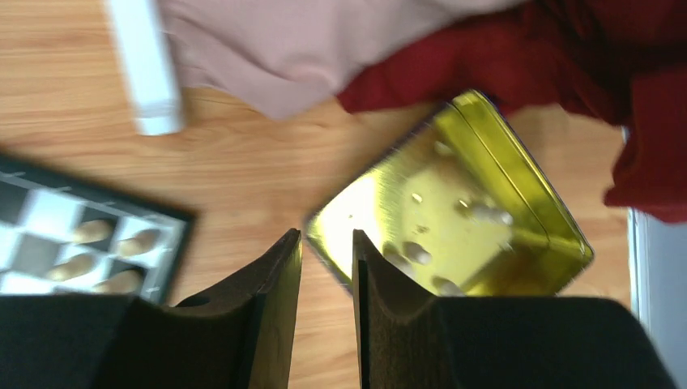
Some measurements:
The camera sees the spot at (660, 343) at a depth of 14 inches.
The distance between the lens and the spot at (411, 103) is 11 inches.
The estimated distance from the yellow tray near (527, 183) to the spot at (379, 130) is 5 inches.
In the comparison between the spot at (551, 326) and the spot at (320, 83), the closer to the camera is the spot at (551, 326).
In camera coordinates, the yellow tray near (527, 183) has a depth of 11 inches.
